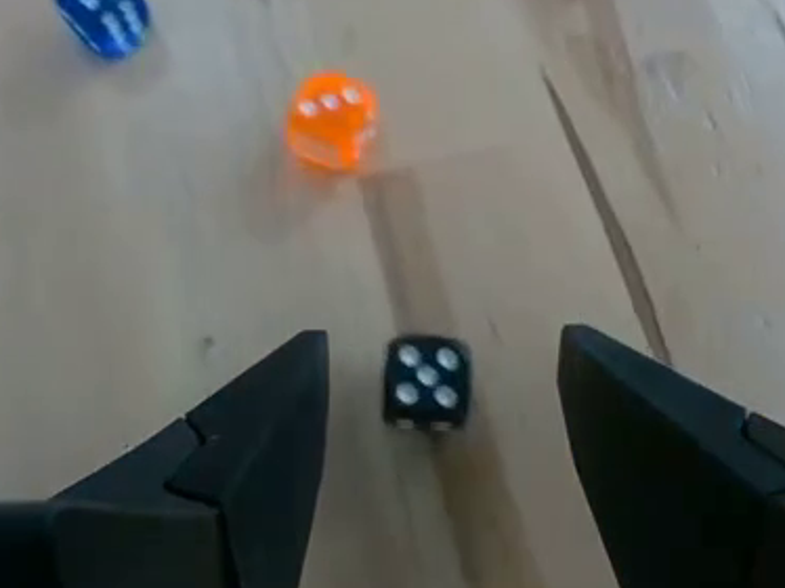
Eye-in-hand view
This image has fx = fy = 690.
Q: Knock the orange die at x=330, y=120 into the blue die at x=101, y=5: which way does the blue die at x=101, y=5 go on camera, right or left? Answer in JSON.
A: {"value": "left"}
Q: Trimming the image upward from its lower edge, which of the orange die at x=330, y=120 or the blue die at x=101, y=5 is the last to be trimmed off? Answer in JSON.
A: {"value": "the blue die"}
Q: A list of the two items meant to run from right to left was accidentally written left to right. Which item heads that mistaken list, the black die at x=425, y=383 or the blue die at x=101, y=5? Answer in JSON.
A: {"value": "the blue die"}
